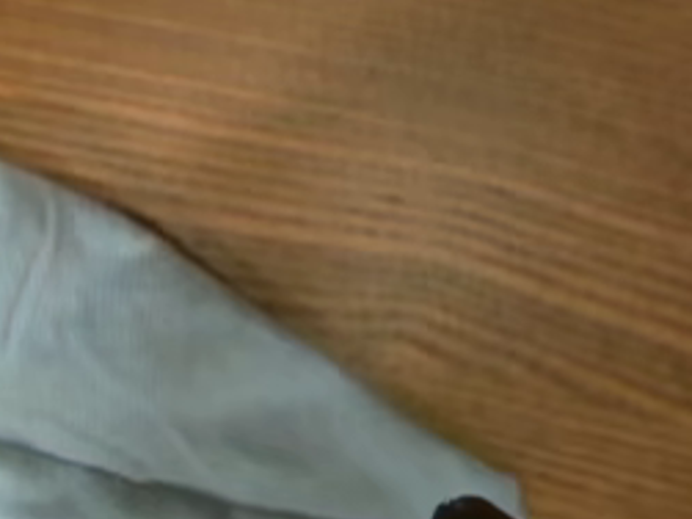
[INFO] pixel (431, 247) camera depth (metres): 0.215
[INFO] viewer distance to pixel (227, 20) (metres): 0.211
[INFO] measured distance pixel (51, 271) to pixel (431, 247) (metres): 0.090
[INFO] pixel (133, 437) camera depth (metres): 0.208
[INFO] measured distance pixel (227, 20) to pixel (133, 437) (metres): 0.102
